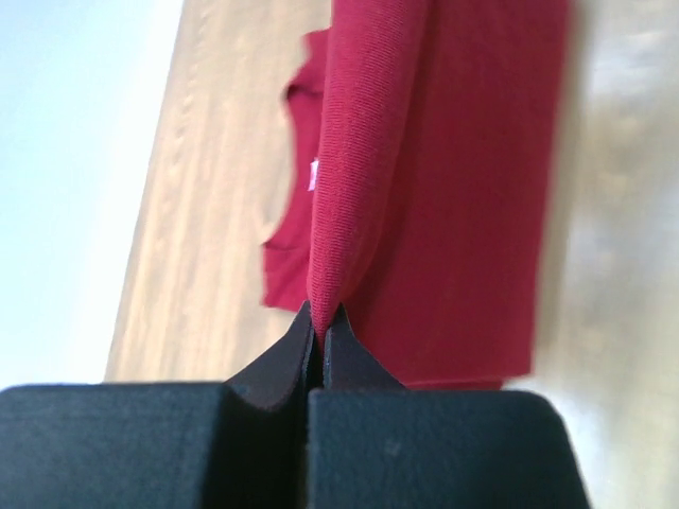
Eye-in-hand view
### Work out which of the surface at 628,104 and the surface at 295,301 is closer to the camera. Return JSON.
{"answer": "surface at 628,104"}

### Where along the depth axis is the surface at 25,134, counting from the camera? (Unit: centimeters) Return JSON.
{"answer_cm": 45.2}

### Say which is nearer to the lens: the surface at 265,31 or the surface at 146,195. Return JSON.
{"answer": "surface at 265,31"}

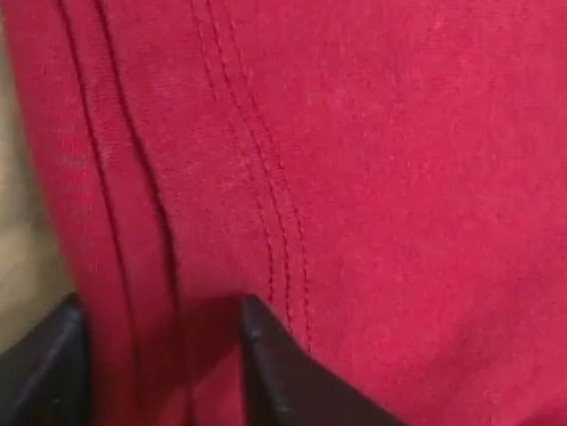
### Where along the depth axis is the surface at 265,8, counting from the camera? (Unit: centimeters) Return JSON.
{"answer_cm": 13.8}

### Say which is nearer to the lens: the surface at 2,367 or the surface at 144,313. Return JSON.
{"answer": "surface at 2,367"}

